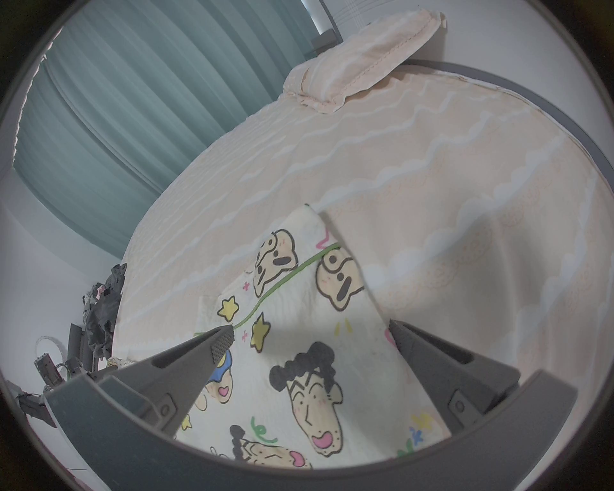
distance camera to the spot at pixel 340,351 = 0.08 m
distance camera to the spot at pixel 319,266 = 0.10 m
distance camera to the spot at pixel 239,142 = 0.45 m
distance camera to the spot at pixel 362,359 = 0.07 m
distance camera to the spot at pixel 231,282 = 0.15 m
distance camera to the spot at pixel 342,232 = 0.12 m
